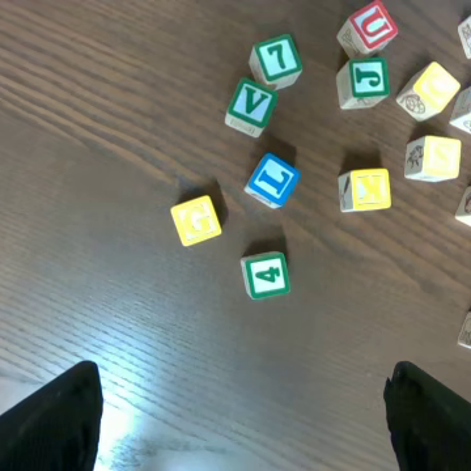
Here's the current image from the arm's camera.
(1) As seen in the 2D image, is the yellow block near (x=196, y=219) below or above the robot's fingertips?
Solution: The yellow block near (x=196, y=219) appears above the robot's fingertips in the 2D image.
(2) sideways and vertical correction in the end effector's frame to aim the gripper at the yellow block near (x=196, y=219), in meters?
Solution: Move 0.032 metres left and 0.053 metres down.
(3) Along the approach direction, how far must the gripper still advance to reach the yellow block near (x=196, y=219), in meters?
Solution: I'd say 0.214 metres.
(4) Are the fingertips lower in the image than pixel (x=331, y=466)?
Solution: No.
